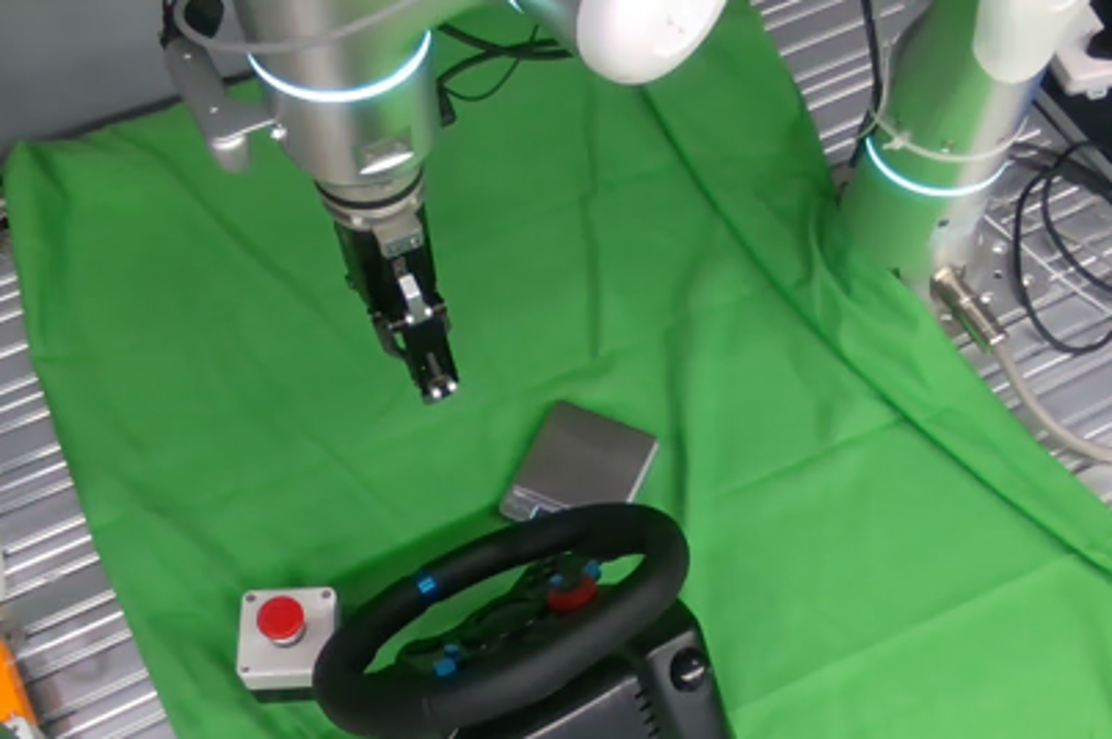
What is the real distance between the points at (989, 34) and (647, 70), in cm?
38.2
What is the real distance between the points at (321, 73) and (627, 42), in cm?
16.3
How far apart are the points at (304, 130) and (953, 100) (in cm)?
52.9
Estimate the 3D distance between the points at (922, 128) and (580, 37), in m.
0.476
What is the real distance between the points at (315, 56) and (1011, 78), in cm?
55.9
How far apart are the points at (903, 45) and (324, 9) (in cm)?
54.4
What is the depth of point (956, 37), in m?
0.940
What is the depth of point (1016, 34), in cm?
91.0
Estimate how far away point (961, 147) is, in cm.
102.5
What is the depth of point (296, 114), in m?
0.696
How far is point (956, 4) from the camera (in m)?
0.916
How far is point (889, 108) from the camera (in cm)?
103.8
